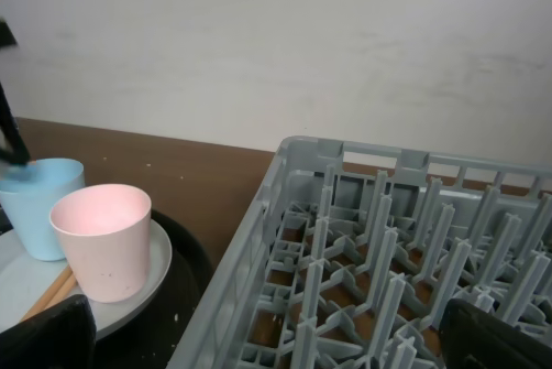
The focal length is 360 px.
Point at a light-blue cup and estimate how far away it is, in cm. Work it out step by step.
Pixel: (48, 174)
Endpoints: (37, 161), (37, 258)
Span in the image = 258 - 161 = 97 px
Physical span ≈ 9.8 cm
Depth = focal length * physical span / span in the image = 360 * 9.8 / 97 = 36.4 cm
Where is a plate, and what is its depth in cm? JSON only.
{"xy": [2, 279], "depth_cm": 33.4}
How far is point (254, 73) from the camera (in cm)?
59.6
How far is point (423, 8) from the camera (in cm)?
50.3
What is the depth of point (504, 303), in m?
0.31
